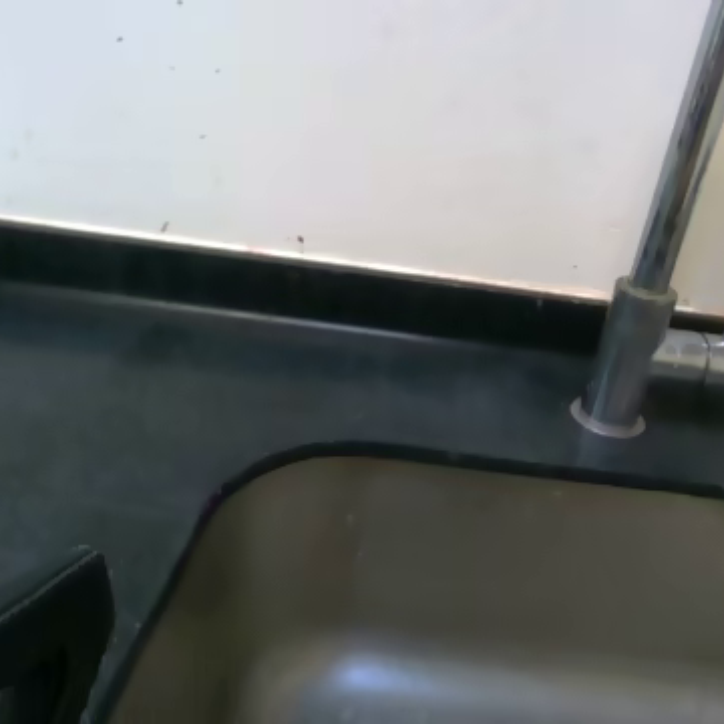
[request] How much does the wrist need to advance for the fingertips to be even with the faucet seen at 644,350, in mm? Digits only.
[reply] 240
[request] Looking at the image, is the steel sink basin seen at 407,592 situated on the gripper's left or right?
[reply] left
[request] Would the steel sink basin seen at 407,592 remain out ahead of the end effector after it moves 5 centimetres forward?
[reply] yes
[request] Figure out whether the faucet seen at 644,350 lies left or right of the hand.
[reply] right
